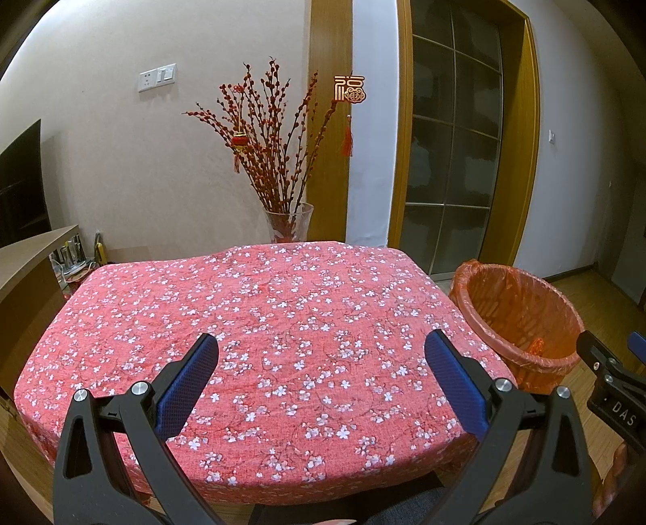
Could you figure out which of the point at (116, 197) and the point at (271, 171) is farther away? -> The point at (116, 197)
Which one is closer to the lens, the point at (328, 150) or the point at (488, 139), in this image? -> The point at (328, 150)
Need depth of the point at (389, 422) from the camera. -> 18.9 cm
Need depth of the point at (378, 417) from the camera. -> 19.5 cm
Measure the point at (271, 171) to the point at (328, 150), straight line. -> 37.9 cm
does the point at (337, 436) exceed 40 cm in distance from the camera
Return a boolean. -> False
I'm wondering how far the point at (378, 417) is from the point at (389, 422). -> 1.2 cm
